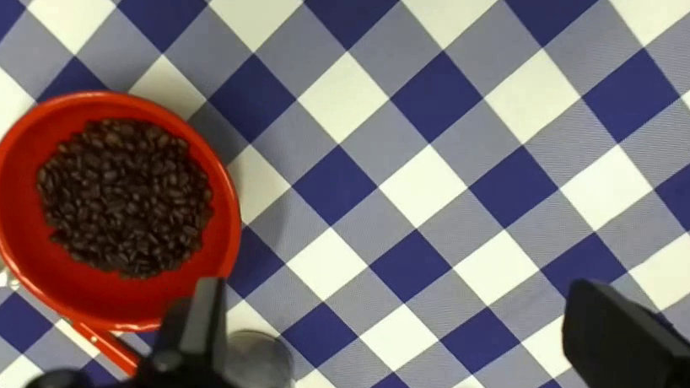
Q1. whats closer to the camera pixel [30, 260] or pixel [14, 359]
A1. pixel [30, 260]

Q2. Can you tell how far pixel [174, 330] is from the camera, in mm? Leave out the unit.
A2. 128

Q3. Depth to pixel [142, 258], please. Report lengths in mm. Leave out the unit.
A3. 432

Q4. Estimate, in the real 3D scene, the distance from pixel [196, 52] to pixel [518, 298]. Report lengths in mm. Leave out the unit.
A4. 282

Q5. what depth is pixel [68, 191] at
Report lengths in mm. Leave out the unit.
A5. 417

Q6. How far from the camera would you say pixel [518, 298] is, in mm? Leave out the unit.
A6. 457

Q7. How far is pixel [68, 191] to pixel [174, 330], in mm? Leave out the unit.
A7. 330

